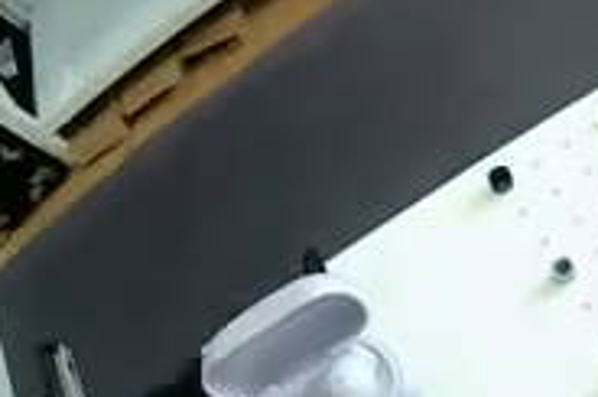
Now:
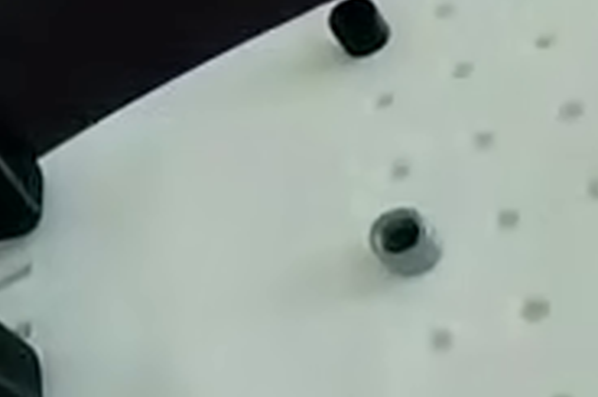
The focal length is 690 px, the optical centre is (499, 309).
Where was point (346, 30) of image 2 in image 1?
[497, 183]
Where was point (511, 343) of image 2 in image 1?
out of view
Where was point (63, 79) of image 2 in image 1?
[288, 230]
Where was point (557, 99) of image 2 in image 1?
out of view
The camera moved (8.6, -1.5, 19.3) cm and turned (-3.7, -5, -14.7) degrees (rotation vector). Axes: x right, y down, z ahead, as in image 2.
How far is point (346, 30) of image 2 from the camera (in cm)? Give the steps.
In image 1: (497, 183)
Lens distortion: too large to triangulate
Depth by eye ≈ 15.5 cm
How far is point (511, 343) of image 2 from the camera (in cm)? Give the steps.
In image 1: out of view, so can't triangulate
Depth by eye ≈ 13.5 cm
